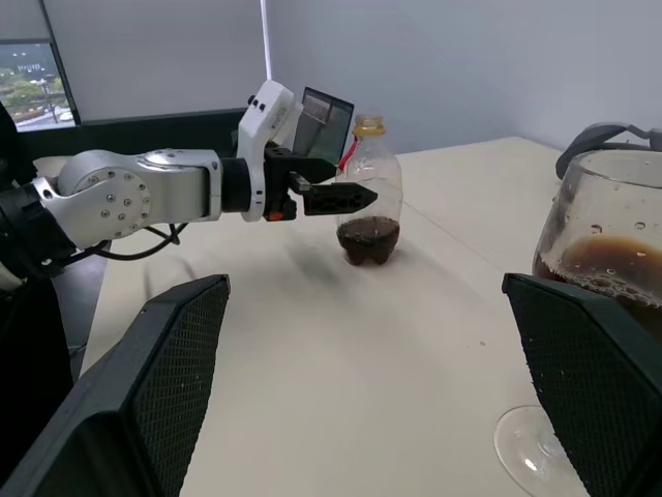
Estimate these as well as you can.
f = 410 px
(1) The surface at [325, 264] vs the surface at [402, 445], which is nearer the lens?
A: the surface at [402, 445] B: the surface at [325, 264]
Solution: A
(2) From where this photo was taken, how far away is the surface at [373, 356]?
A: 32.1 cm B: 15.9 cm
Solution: A
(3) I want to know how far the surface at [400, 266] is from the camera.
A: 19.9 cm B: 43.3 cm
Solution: B
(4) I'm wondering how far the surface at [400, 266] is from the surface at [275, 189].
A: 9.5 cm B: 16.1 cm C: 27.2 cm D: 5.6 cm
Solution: B
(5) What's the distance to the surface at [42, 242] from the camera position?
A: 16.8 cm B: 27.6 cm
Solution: B
